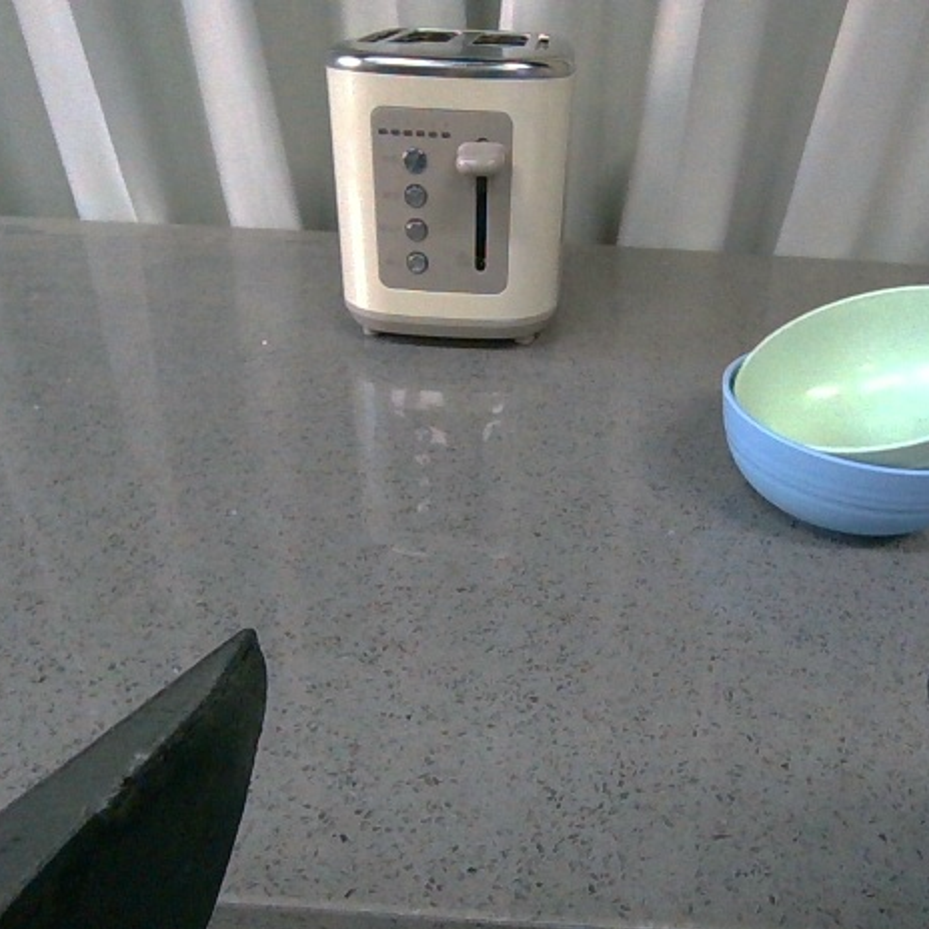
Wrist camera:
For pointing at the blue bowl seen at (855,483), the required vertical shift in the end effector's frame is down.
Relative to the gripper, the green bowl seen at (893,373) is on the right.
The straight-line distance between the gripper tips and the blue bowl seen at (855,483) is 27.4 centimeters.
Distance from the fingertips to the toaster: 44.2 centimeters.
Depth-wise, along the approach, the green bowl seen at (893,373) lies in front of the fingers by 32.2 centimeters.
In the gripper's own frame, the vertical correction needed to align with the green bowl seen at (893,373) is 8.8 centimeters down.
